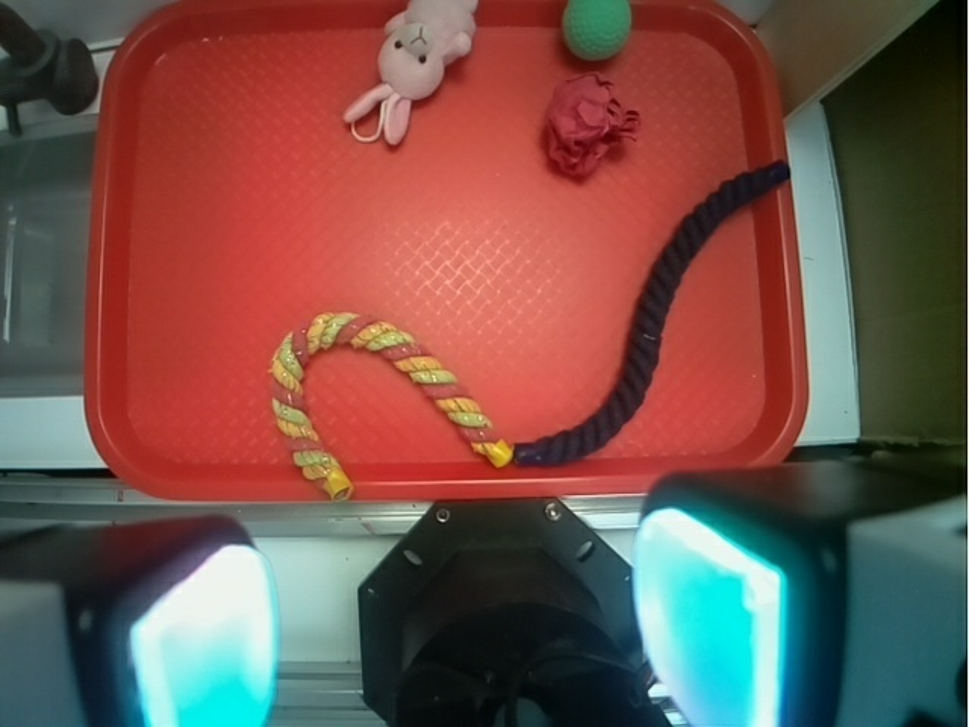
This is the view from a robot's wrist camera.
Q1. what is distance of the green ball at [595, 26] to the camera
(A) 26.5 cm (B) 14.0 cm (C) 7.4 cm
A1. A

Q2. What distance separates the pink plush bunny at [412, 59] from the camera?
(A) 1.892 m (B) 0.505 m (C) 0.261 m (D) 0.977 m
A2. C

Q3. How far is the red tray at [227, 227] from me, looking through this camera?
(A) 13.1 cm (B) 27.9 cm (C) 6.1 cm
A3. B

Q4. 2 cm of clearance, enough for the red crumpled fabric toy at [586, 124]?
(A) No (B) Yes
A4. A

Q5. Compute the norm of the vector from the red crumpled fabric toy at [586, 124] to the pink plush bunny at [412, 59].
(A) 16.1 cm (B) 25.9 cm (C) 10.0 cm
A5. C

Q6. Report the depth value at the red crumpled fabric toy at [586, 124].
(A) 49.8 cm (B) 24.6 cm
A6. B

